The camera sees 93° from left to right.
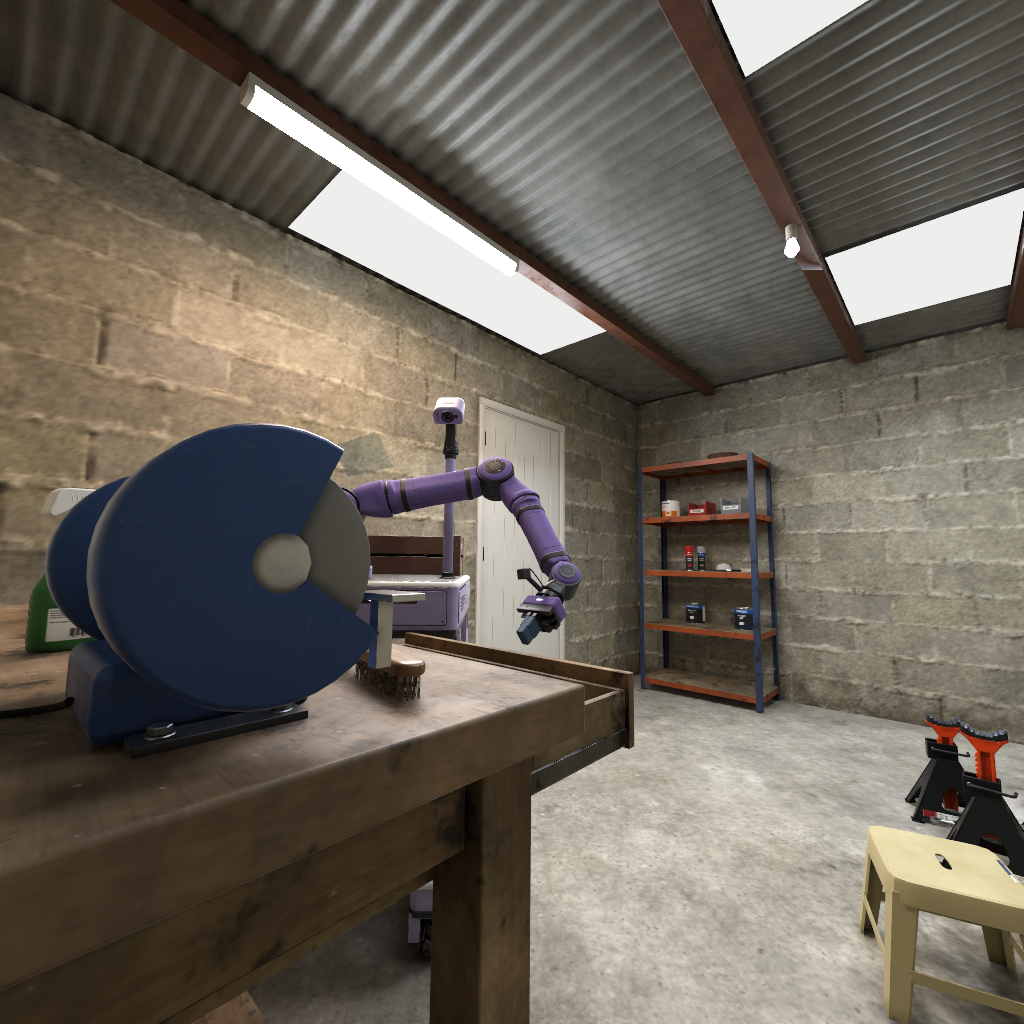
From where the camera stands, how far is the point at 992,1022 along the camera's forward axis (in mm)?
1080

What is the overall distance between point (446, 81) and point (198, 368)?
1372 millimetres

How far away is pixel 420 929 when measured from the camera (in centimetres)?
122.1

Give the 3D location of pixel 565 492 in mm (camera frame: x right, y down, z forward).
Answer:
(411, -150, 3727)

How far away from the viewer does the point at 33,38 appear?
4.655ft

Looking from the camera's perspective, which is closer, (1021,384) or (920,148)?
(920,148)

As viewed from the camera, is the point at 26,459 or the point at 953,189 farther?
the point at 953,189

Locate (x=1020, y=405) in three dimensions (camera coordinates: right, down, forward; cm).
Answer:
(303.6, -63.6, 289.8)

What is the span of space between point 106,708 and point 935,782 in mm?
2714

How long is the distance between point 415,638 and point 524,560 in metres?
2.170

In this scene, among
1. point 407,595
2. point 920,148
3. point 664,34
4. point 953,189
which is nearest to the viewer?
point 407,595

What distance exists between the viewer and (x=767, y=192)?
1880mm

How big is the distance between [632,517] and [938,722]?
2702mm

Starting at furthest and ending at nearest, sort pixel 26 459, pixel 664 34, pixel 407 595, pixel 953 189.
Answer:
1. pixel 953 189
2. pixel 26 459
3. pixel 664 34
4. pixel 407 595

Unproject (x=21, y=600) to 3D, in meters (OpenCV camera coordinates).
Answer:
(-1.557, 0.281, 1.541)

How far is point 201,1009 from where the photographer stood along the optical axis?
0.334 metres

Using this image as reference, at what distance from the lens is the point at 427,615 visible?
4.242 feet

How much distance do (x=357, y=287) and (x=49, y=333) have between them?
128.2 centimetres

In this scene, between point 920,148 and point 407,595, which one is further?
point 920,148

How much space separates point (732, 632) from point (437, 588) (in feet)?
9.399

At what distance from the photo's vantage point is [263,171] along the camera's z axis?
1.900 m

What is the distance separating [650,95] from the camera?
1563 millimetres

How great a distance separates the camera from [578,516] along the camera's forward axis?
3833 mm
